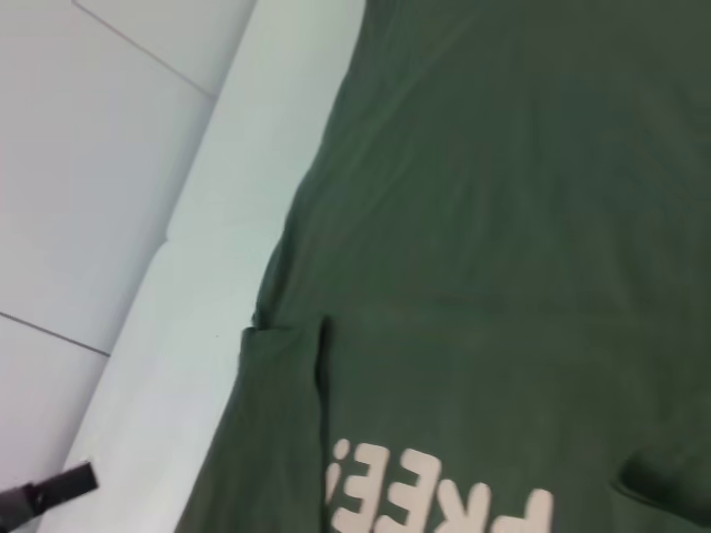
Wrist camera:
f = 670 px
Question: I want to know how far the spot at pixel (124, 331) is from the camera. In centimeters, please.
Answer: about 82.0 cm

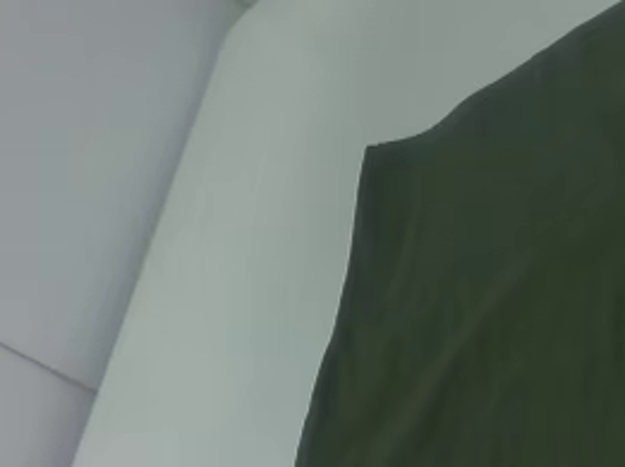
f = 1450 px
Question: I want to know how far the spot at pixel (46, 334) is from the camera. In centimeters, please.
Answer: about 103.8 cm

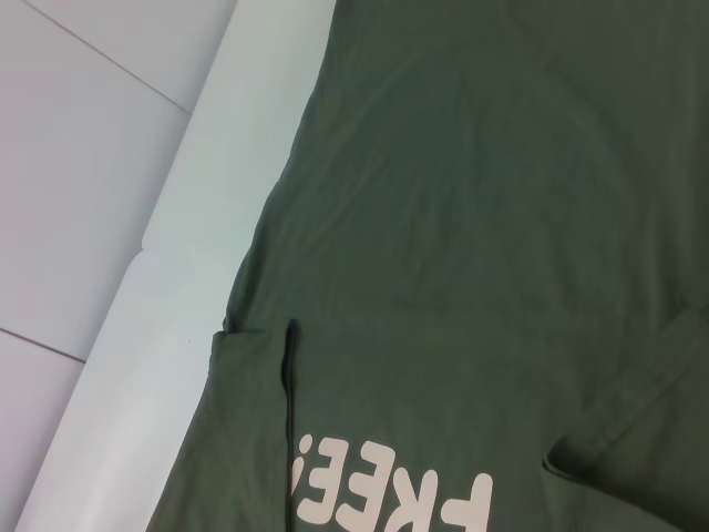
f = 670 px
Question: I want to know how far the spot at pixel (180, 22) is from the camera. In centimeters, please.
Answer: about 98.5 cm

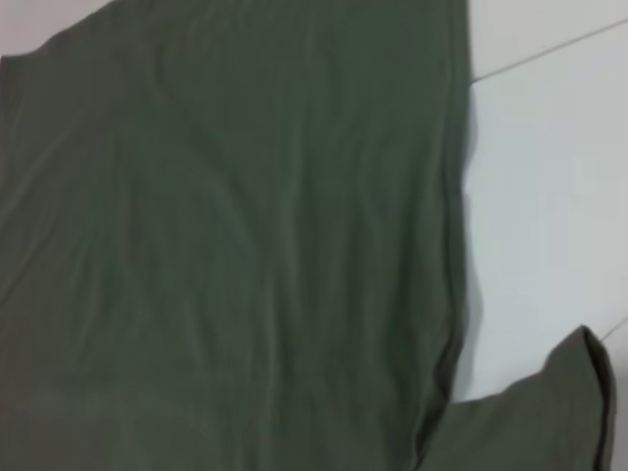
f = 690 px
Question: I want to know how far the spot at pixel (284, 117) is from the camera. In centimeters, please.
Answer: about 45.3 cm

